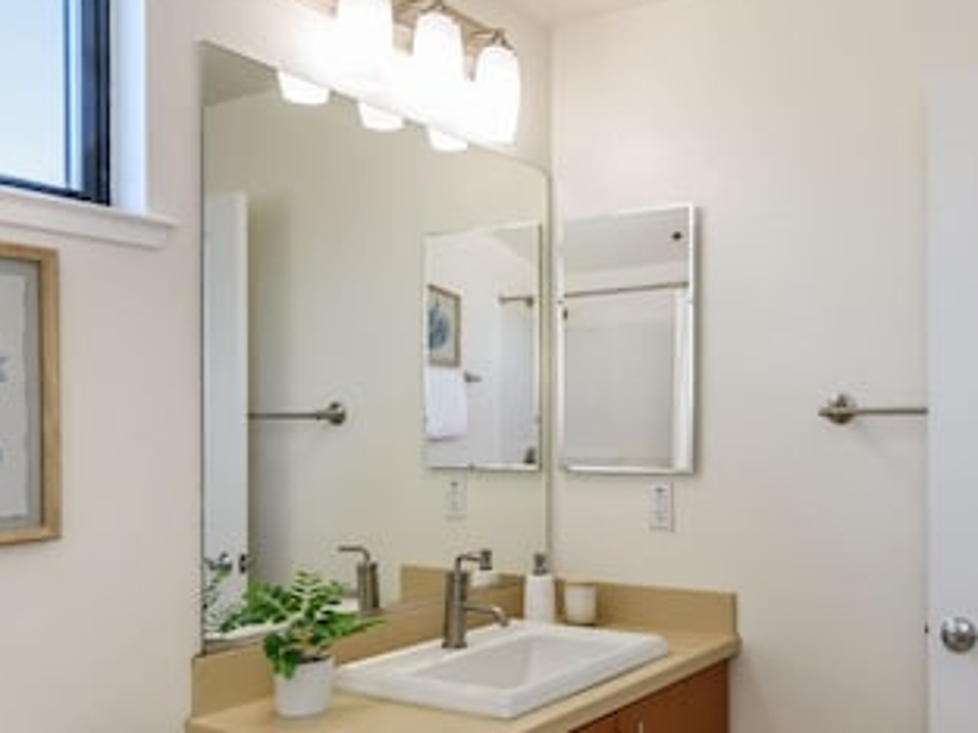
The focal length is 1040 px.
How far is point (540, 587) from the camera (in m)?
2.576
